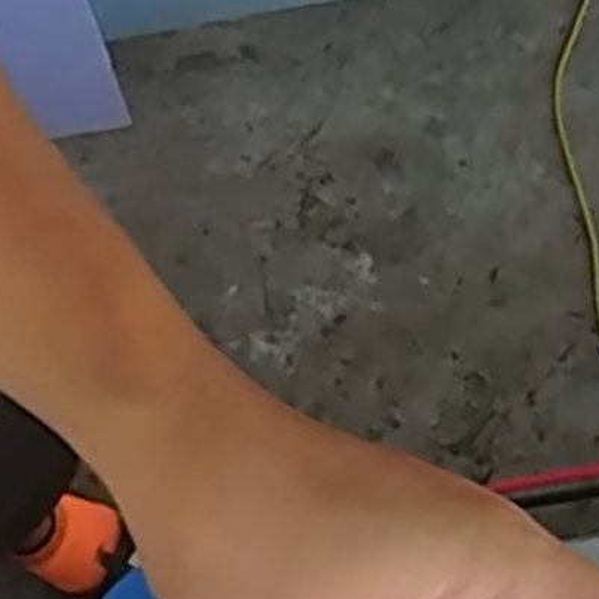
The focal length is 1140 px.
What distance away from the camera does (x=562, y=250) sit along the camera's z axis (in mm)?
1395

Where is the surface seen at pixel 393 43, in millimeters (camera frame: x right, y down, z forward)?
(122, -336, 1472)

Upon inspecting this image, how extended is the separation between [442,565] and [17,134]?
0.173 meters

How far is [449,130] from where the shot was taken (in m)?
1.443

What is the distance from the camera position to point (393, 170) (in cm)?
144.3

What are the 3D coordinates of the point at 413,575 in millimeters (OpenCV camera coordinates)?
(28, 65, 274)

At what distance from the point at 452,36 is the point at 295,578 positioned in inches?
50.59

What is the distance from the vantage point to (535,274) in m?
1.390

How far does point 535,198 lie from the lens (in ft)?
4.621

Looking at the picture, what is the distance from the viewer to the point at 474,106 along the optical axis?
145.1cm

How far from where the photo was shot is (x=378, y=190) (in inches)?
56.71

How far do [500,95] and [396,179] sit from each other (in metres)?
0.178

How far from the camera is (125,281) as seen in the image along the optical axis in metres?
0.316

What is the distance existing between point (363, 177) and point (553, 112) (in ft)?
0.853

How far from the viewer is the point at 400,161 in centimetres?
144.3

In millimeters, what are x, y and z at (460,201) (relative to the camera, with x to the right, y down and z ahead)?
(202, -124, 1420)
